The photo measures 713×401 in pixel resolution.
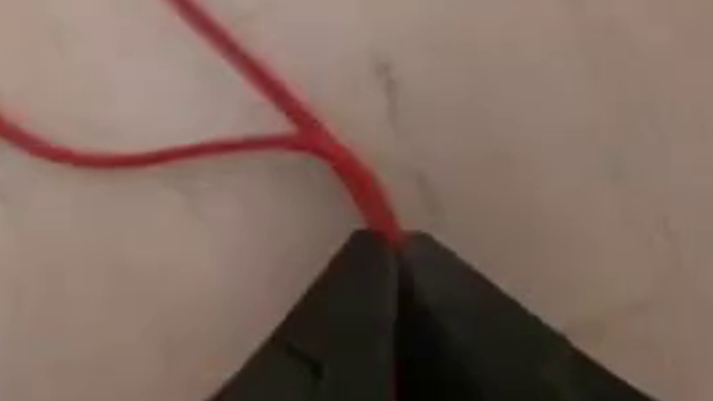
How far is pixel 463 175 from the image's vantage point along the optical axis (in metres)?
0.11

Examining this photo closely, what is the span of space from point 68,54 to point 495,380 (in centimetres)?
7.3

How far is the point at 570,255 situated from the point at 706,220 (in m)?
0.02

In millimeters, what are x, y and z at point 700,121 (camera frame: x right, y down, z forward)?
(43, -10, 110)

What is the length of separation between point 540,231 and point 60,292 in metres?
0.06

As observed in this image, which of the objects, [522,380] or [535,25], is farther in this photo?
[535,25]

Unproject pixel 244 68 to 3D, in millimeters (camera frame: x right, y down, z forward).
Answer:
(-15, -17, 111)

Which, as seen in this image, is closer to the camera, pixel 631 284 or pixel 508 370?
pixel 508 370

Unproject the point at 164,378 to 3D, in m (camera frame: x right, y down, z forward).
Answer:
(-0.025, 0.023, 0.115)

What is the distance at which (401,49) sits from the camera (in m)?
0.11

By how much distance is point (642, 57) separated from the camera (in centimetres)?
11.0

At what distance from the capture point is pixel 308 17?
4.38 inches

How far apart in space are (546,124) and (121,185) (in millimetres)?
56

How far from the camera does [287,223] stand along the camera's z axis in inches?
4.44

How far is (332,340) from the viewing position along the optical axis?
7.5 centimetres

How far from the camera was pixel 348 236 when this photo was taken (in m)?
0.11

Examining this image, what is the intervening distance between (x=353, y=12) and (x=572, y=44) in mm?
28

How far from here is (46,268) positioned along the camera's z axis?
0.11m

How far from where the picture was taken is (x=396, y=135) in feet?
0.37

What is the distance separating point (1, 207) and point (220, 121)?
0.104ft

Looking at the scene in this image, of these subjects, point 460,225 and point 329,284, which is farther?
point 460,225
